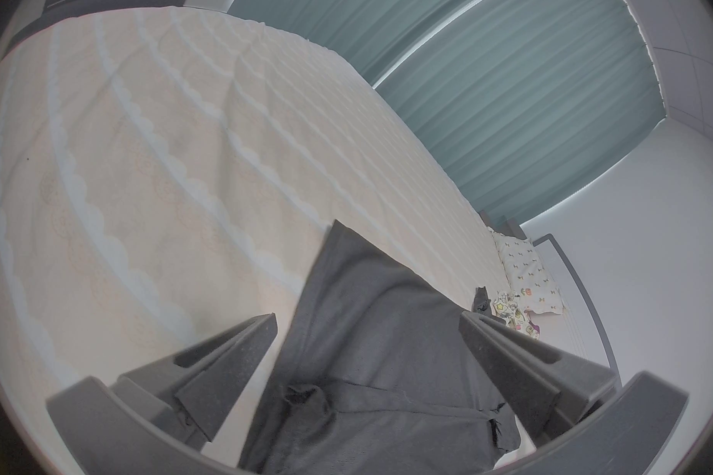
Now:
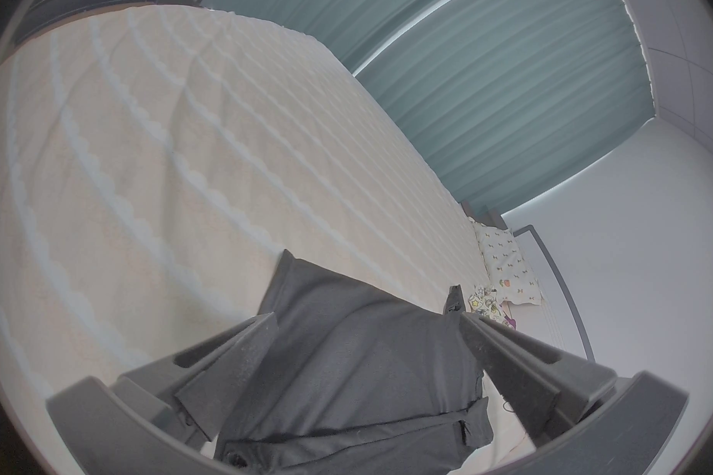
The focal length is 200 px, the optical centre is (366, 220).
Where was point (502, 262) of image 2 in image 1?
[522, 271]
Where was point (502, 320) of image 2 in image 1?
[526, 325]
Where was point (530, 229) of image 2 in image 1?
[549, 238]
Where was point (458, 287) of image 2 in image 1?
[484, 289]
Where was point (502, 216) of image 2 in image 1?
[521, 226]
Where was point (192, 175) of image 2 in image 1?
[245, 151]
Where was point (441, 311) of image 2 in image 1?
[470, 309]
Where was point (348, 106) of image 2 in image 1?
[372, 114]
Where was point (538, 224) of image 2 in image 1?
[557, 233]
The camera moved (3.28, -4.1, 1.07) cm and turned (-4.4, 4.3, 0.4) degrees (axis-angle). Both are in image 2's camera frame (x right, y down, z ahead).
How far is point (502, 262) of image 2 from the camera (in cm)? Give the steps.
Match in image 1: (522, 271)
Lens distortion: too large to triangulate
Depth by eye ≈ 117.0 cm
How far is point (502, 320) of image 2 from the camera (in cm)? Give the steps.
Match in image 1: (526, 325)
Lens distortion: too large to triangulate
Depth by eye ≈ 62.0 cm
